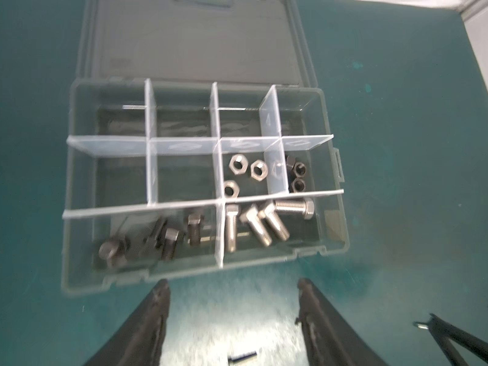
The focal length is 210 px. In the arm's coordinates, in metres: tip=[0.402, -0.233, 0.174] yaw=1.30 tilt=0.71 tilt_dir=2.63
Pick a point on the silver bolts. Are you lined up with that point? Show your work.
Silver bolts: at (255, 223)
Spot straight below the gripper: (205, 252)
Gap right in the picture ~ 0.060 m
Gap up in the picture ~ 0.033 m
Picture right, in the arm's axes = (cos(yaw), sin(yaw)) = (cos(1.30), sin(1.30)) = (0.267, 0.964)
Picture up, in the arm's axes = (-sin(yaw), cos(yaw)) = (-0.964, 0.267)
Move = gap right * picture right + gap up * picture up = 0.060 * (0.267, 0.964) + 0.033 * (-0.964, 0.267) = (-0.016, 0.067) m
Goal = tip + move = (0.402, -0.233) + (-0.016, 0.067) = (0.386, -0.166) m
Length of the move = sqrt((-0.016)**2 + 0.067**2) = 0.069 m
Lined up (within 0.02 m)? 0.069 >= 0.02, so no
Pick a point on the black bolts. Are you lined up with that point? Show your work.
Black bolts: at (170, 244)
Spot straight below the gripper: (205, 252)
Gap right in the picture ~ -0.040 m
Gap up in the picture ~ 0.012 m
Picture right, in the arm's axes = (cos(yaw), sin(yaw)) = (cos(1.30), sin(1.30)) = (0.267, 0.964)
Picture up, in the arm's axes = (-sin(yaw), cos(yaw)) = (-0.964, 0.267)
Move = gap right * picture right + gap up * picture up = -0.040 * (0.267, 0.964) + 0.012 * (-0.964, 0.267) = (-0.022, -0.035) m
Goal = tip + move = (0.402, -0.233) + (-0.022, -0.035) = (0.380, -0.268) m
Length of the move = sqrt((-0.022)**2 + (-0.035)**2) = 0.041 m
Lined up (within 0.02 m)? 0.041 >= 0.02, so no
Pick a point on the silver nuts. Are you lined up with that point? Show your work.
Silver nuts: at (238, 165)
Spot straight below the gripper: (205, 252)
Gap right in the picture ~ 0.043 m
Gap up in the picture ~ 0.104 m
Picture right, in the arm's axes = (cos(yaw), sin(yaw)) = (cos(1.30), sin(1.30)) = (0.267, 0.964)
Picture up, in the arm's axes = (-sin(yaw), cos(yaw)) = (-0.964, 0.267)
Move = gap right * picture right + gap up * picture up = 0.043 * (0.267, 0.964) + 0.104 * (-0.964, 0.267) = (-0.089, 0.069) m
Goal = tip + move = (0.402, -0.233) + (-0.089, 0.069) = (0.313, -0.164) m
Length of the move = sqrt((-0.089)**2 + 0.069**2) = 0.113 m
Lined up (within 0.02 m)? 0.113 >= 0.02, so no
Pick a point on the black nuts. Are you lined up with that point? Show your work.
Black nuts: at (299, 172)
Spot straight below the gripper: (205, 252)
Gap right in the picture ~ 0.131 m
Gap up in the picture ~ 0.099 m
Picture right, in the arm's axes = (cos(yaw), sin(yaw)) = (cos(1.30), sin(1.30)) = (0.267, 0.964)
Picture up, in the arm's axes = (-sin(yaw), cos(yaw)) = (-0.964, 0.267)
Move = gap right * picture right + gap up * picture up = 0.131 * (0.267, 0.964) + 0.099 * (-0.964, 0.267) = (-0.060, 0.153) m
Goal = tip + move = (0.402, -0.233) + (-0.060, 0.153) = (0.342, -0.080) m
Length of the move = sqrt((-0.060)**2 + 0.153**2) = 0.164 m
Lined up (within 0.02 m)? 0.164 >= 0.02, so no
